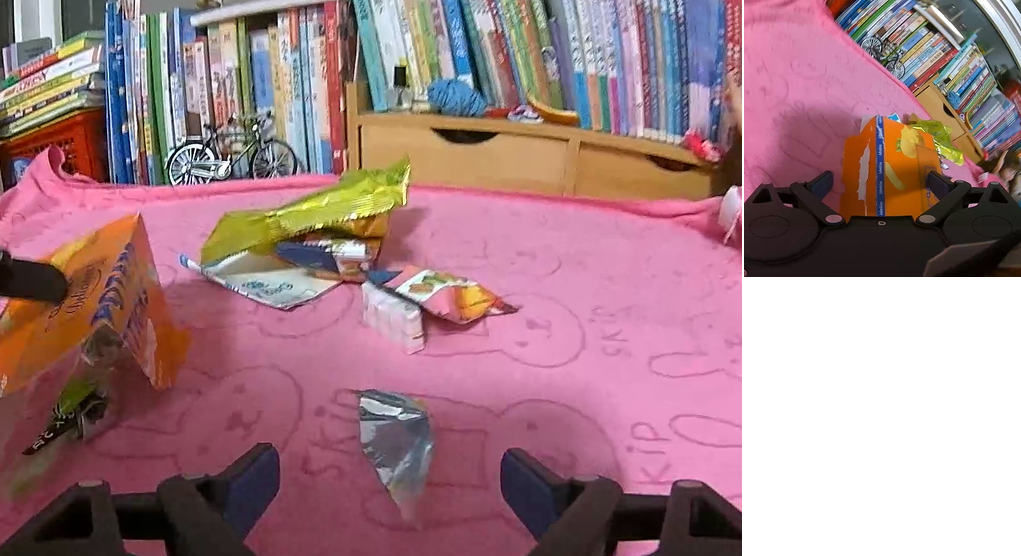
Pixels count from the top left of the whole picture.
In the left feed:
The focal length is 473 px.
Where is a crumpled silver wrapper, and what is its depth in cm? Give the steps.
Position in the image: (395, 441)
Edge pixels: (366, 455), (433, 452)
Apparent size = √((433 − 366)² + (455 − 452)²) = 67 px
True size ≈ 2.7 cm
Depth = focal length × true size / apparent size = 473 × 2.7 / 67 = 19.1 cm
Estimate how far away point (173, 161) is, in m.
0.531
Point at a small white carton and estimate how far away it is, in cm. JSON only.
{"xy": [393, 318], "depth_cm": 23.8}
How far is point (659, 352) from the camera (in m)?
0.237
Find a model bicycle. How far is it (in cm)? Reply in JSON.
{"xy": [234, 150], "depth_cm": 53.2}
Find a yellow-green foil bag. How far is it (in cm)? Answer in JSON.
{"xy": [310, 213], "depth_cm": 25.8}
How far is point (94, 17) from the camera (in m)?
0.658
